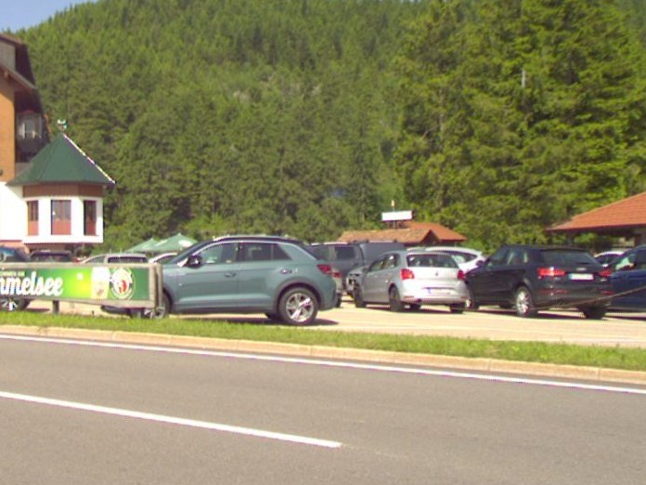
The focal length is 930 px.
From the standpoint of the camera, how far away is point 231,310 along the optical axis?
15.9 metres

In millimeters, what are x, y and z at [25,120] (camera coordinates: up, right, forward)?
(7583, -18904, 56797)

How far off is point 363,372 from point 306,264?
681cm

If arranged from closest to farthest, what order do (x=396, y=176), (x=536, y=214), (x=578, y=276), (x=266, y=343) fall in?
(x=266, y=343), (x=578, y=276), (x=536, y=214), (x=396, y=176)

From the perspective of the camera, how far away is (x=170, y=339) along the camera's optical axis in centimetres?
1181

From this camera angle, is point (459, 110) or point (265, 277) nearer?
point (265, 277)

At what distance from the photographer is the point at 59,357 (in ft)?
34.6

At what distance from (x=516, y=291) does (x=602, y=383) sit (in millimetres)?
12747

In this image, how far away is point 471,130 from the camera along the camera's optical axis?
62.3 metres

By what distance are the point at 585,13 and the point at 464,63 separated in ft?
27.5

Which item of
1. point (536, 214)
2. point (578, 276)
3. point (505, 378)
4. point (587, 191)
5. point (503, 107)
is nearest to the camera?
point (505, 378)

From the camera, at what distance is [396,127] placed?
222 ft

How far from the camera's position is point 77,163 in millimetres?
56617

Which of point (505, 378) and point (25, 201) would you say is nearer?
point (505, 378)

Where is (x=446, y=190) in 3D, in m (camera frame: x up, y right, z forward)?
(3.35, 7.71, 63.46)

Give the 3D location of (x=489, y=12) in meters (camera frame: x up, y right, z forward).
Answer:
(13.73, 9.82, 59.82)

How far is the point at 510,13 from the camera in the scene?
59.7 meters

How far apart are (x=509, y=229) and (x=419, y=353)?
44065mm

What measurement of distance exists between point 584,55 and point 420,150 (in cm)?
1244

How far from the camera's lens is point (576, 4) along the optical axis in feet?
185

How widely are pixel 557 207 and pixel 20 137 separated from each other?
1253 inches

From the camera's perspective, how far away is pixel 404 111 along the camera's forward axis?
67011 millimetres

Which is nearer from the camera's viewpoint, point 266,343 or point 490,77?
point 266,343
